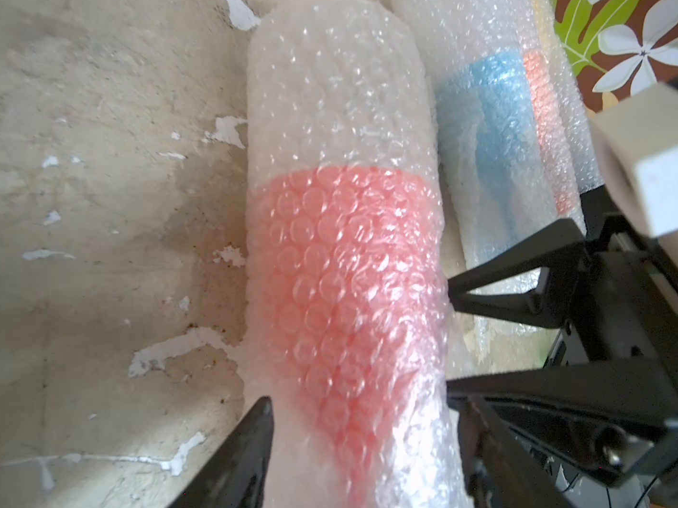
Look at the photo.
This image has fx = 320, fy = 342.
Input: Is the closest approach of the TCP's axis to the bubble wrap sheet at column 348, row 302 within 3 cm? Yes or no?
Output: yes
